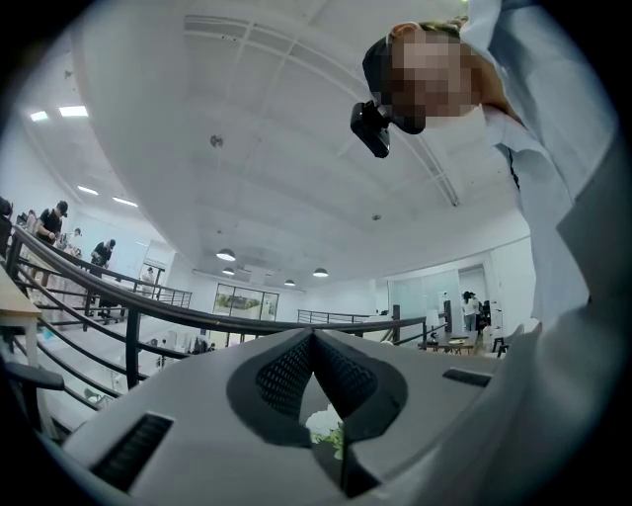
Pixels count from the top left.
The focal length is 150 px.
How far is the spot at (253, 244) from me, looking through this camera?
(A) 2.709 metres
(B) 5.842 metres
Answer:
B
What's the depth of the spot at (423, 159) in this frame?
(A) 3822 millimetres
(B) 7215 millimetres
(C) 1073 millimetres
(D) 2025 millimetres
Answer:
D
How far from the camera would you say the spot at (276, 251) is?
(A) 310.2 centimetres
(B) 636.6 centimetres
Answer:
B
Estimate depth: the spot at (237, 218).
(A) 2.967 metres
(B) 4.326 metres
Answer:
B
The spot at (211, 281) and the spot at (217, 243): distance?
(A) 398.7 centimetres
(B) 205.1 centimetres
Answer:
B
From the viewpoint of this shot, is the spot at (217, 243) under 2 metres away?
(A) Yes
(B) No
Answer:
B
